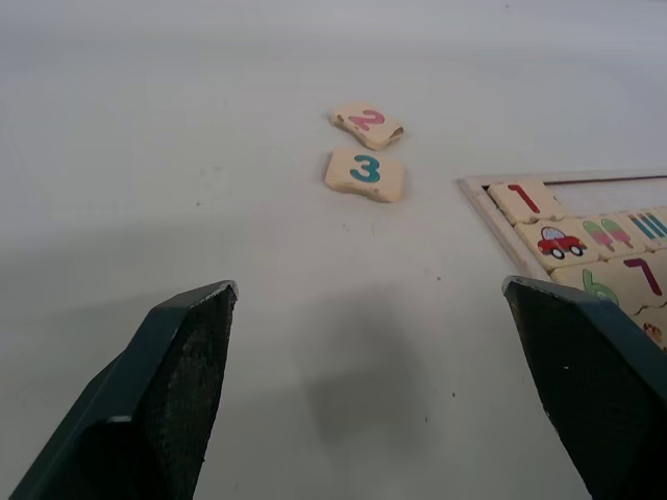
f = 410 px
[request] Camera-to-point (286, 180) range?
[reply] about 18.1 cm
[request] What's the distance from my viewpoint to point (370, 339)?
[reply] about 14.0 cm
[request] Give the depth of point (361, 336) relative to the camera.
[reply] about 14.0 cm
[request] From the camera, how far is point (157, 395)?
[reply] about 6.0 cm
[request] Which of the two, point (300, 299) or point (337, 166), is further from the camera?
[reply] point (337, 166)
